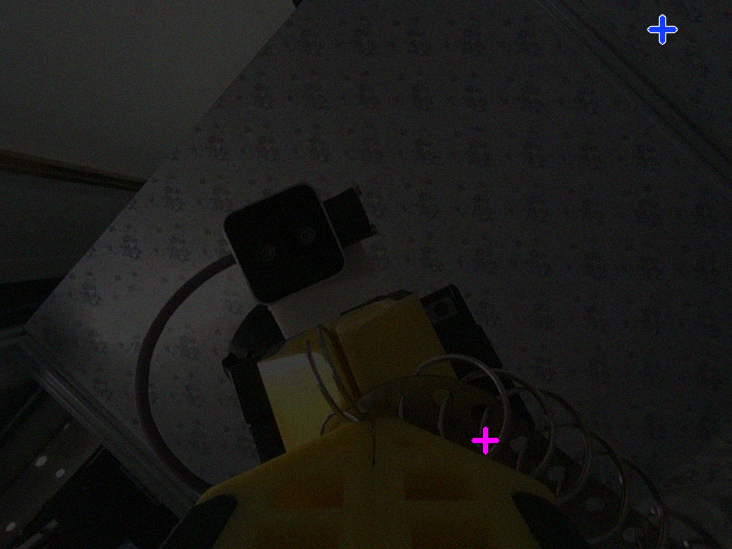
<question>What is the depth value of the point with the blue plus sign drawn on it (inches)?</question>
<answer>23.2</answer>
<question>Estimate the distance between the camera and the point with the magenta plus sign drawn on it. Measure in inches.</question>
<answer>3.9</answer>
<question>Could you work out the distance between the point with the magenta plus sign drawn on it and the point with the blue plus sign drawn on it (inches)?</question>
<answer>28.1</answer>
